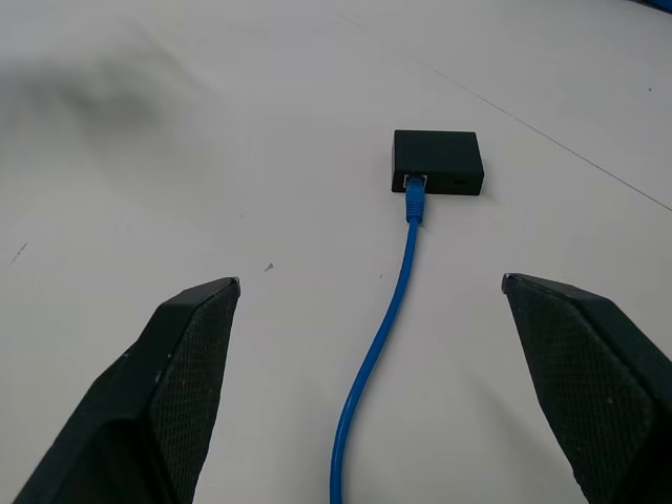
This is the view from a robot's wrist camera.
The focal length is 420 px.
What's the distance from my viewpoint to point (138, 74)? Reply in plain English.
Close to 0.388 meters.
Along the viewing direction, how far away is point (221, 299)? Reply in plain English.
0.089 meters from the camera.
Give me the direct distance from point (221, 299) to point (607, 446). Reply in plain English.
My estimate is 0.074 meters.
